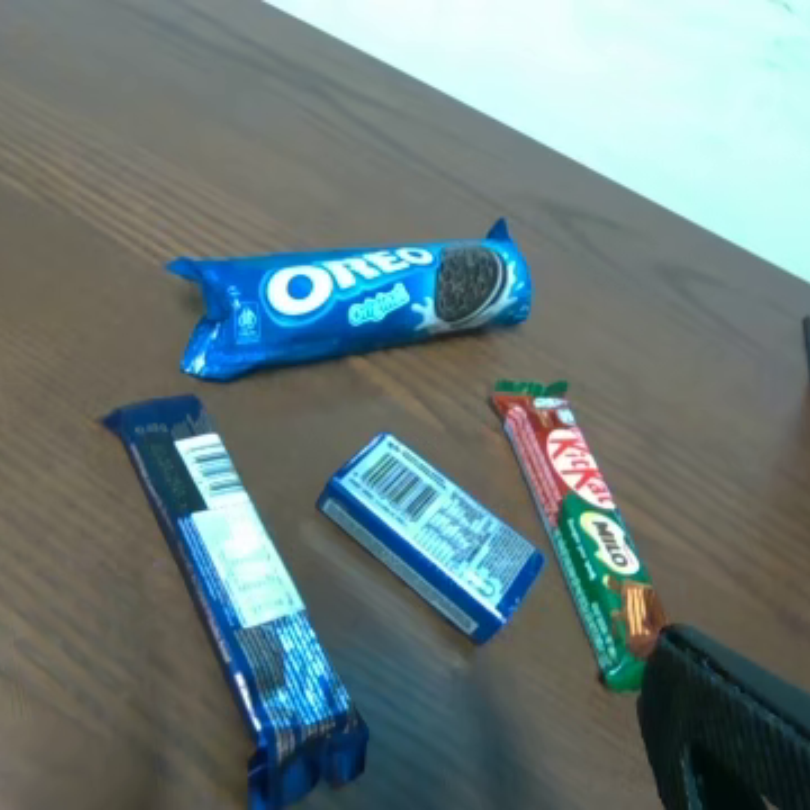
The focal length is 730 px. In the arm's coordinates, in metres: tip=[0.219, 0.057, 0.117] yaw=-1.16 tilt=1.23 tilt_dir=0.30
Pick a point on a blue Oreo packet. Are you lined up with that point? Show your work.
Blue Oreo packet: pixel (320, 304)
Where the gripper would land, going straight down: below the image
Offset right in the image ≈ 0.035 m
Offset up in the image ≈ 0.195 m
Image right, in the arm's axes = (cos(yaw), sin(yaw)) = (cos(-1.16), sin(-1.16)) = (0.399, -0.917)
Image up, in the arm's axes = (-sin(yaw), cos(yaw)) = (0.917, 0.399)
Move = offset right × image right + offset up × image up = 0.035 × (0.399, -0.917) + 0.195 × (0.917, 0.399) = (0.193, 0.046) m
Target = tip + move = (0.219, 0.057) + (0.193, 0.046) = (0.412, 0.103) m
Distance to move = √(0.193² + 0.046²) = 0.198 m
Lined up (within 0.02 m)? 0.198 ≥ 0.02, so no
